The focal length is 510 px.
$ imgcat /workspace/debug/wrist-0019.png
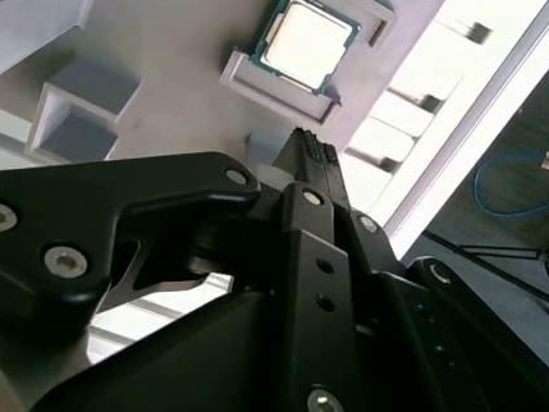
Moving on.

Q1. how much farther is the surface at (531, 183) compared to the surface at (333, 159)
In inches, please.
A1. 43.5 inches

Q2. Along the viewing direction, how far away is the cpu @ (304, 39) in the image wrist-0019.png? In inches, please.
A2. 8.8 inches

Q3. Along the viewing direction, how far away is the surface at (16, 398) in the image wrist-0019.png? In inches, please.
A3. 2.5 inches

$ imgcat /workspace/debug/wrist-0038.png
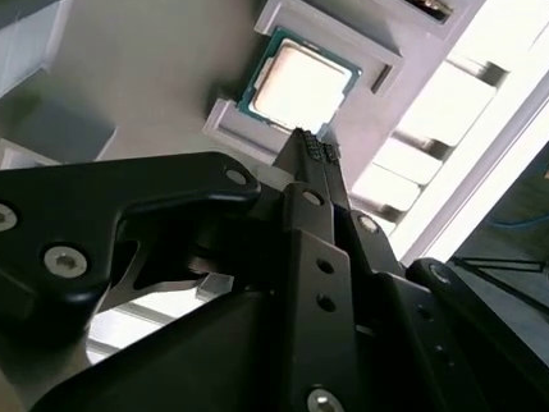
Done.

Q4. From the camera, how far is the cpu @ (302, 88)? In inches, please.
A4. 7.8 inches

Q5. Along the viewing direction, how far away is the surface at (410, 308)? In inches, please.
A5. 3.7 inches

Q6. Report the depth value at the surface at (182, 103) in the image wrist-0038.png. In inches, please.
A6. 8.5 inches

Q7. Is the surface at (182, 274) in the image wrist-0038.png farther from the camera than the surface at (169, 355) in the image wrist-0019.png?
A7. yes

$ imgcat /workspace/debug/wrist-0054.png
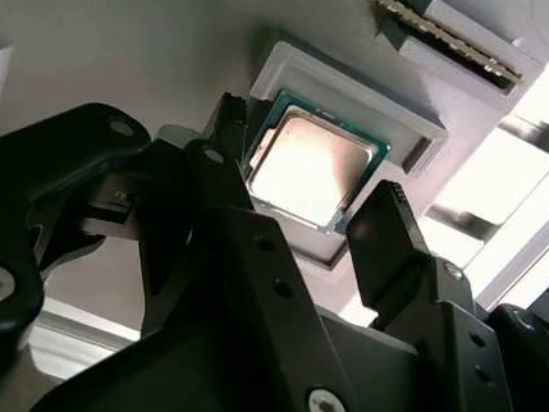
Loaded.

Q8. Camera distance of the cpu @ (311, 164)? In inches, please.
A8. 6.0 inches

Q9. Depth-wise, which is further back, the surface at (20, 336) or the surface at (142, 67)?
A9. the surface at (142, 67)

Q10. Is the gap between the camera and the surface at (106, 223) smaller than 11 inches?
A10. yes

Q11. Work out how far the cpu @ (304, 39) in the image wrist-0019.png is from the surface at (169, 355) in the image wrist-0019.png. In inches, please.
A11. 7.2 inches

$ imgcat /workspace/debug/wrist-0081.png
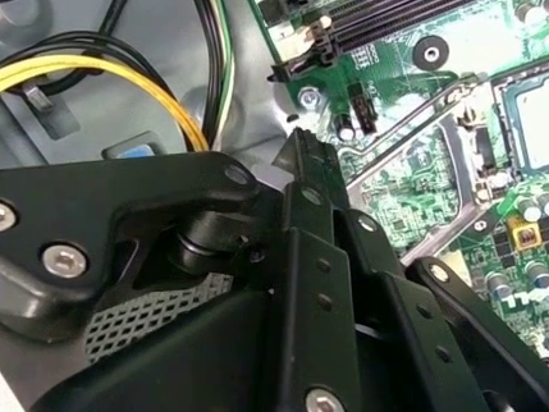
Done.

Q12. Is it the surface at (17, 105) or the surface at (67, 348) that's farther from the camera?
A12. the surface at (17, 105)

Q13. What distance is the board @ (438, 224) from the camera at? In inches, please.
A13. 8.2 inches

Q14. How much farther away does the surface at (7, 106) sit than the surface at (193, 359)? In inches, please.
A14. 5.2 inches

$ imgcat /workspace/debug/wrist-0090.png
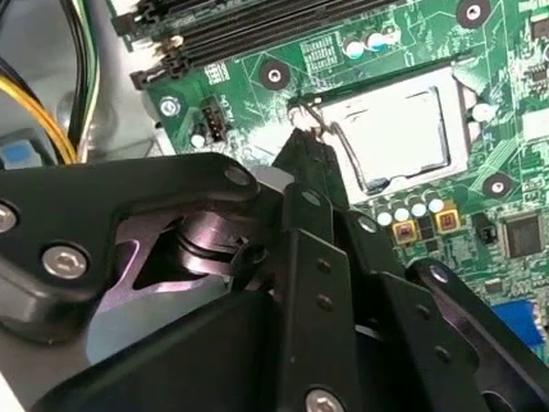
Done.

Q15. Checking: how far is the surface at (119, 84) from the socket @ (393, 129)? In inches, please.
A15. 4.5 inches

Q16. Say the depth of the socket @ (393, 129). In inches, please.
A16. 7.9 inches

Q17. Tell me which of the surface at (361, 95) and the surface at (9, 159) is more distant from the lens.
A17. the surface at (9, 159)

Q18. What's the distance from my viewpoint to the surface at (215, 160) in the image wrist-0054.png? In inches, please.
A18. 4.4 inches

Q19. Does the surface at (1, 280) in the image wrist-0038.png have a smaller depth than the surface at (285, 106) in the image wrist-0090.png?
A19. yes

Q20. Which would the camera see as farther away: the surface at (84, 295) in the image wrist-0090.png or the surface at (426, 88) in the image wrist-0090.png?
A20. the surface at (426, 88) in the image wrist-0090.png

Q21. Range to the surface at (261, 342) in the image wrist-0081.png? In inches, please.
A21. 3.1 inches

